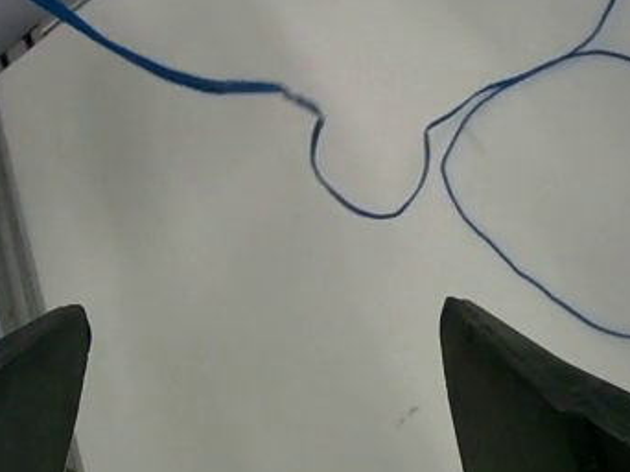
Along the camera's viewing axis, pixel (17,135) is 57.4 centimetres out.
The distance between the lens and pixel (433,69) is 42.1 centimetres.
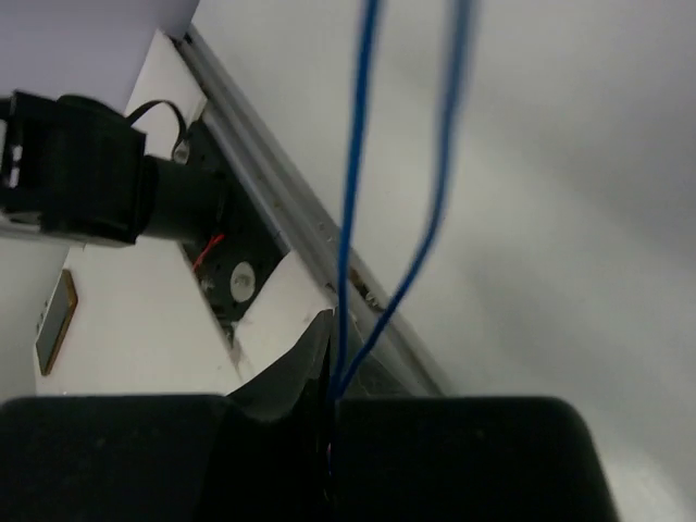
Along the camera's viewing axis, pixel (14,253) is 64.7 centimetres out.
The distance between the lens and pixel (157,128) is 47.7 centimetres.
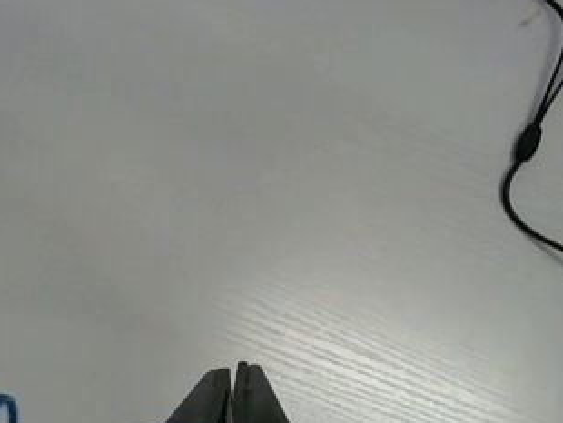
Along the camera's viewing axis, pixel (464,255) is 37.0 centimetres out.
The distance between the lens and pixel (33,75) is 37.1 centimetres.
